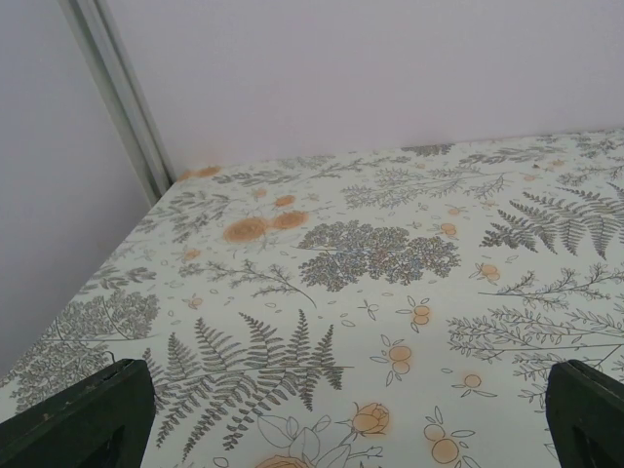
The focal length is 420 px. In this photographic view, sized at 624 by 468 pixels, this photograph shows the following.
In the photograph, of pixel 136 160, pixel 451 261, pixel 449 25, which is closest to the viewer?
pixel 451 261

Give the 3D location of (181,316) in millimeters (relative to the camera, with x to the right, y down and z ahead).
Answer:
(-92, 58, 306)

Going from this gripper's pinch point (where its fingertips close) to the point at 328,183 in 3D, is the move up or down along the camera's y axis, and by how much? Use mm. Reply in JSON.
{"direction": "up", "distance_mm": 86}

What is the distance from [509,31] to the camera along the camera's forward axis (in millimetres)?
393

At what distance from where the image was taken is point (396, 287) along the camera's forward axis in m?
0.289

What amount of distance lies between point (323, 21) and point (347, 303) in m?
0.287

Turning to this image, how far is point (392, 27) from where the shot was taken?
40.7 cm

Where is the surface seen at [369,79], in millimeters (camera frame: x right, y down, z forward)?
(61, -163, 441)

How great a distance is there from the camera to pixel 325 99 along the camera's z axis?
1.513 ft

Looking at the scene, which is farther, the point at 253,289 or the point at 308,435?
the point at 253,289

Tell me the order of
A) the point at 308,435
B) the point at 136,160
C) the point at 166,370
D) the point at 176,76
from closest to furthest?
1. the point at 308,435
2. the point at 166,370
3. the point at 176,76
4. the point at 136,160

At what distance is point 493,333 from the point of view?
24.1cm

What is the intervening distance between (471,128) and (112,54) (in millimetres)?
388

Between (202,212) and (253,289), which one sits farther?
(202,212)

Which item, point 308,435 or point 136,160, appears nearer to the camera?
point 308,435

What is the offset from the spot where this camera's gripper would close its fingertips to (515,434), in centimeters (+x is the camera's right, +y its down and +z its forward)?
(8.7, 6.0, 9.6)

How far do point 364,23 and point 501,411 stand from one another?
0.362 metres

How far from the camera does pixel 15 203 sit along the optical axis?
34.4cm

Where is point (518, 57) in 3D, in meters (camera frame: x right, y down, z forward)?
(0.206, -0.177, 0.405)

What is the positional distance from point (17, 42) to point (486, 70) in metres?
0.422

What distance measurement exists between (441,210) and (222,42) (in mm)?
281

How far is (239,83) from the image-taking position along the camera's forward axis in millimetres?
462

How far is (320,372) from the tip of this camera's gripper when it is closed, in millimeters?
155

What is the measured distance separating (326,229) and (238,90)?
0.206m

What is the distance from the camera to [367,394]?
0.737ft

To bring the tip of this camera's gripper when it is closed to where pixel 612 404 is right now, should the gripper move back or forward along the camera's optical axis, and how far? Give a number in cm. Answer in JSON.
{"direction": "back", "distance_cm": 2.8}

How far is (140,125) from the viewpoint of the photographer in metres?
0.490
